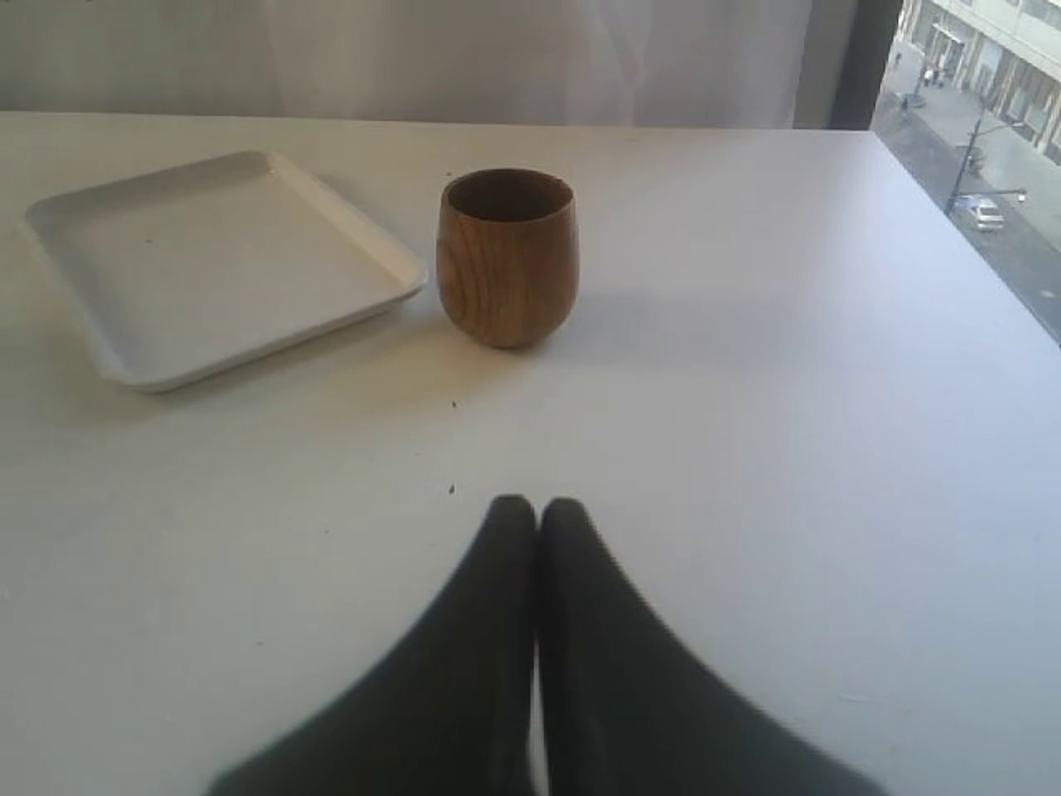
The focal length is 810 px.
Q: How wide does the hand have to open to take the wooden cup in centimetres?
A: 7.8
